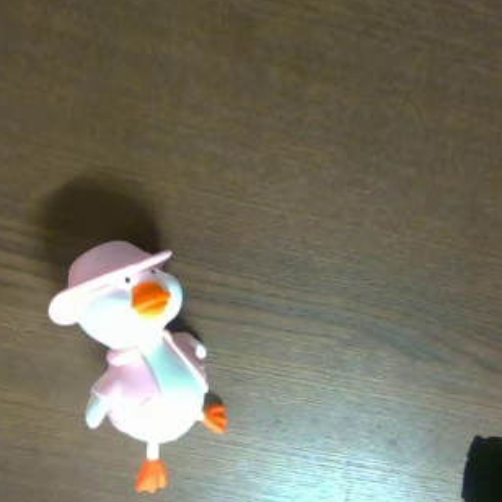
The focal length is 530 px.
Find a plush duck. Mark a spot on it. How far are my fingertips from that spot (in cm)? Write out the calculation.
Where the fingertips would meet: pixel (224, 461), depth: about 9.5 cm
Plush duck: pixel (119, 299), depth: about 24.9 cm
Forward = object depth - fingertip depth = 24.9 - 9.5 = 15.4 cm
Right of the fingertips: about -4.9 cm
Down from the fingertips: about -2.0 cm
Straight-line distance = sqrt(forward^2 + right^2 + down^2) = sqrt(15.4^2 + (-4.9)^2 + (-2.0)^2) = 16.3 cm
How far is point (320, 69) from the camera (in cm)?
29.2
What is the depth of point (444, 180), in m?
0.305
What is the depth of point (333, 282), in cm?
30.8
